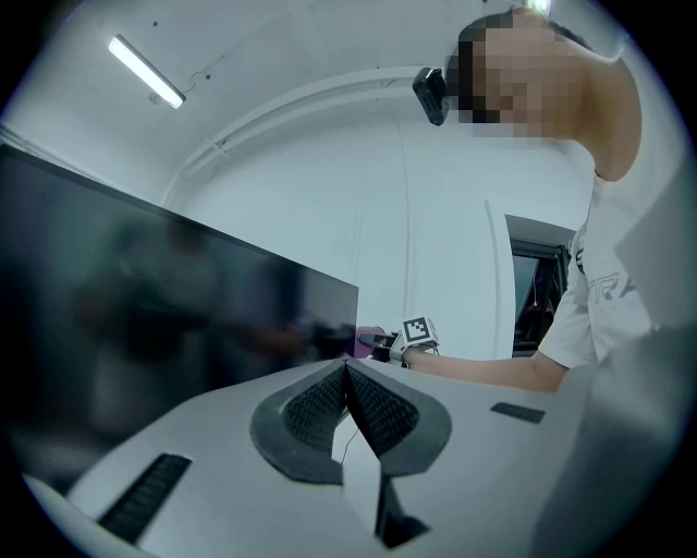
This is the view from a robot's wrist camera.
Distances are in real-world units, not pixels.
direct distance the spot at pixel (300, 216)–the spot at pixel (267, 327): 47.4 inches
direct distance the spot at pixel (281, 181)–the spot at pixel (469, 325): 73.5 inches
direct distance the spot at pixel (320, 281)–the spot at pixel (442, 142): 61.1 inches
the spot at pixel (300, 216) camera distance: 48.1 inches
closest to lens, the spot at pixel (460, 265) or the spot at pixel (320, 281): the spot at pixel (320, 281)
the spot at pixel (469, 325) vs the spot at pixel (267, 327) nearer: the spot at pixel (267, 327)
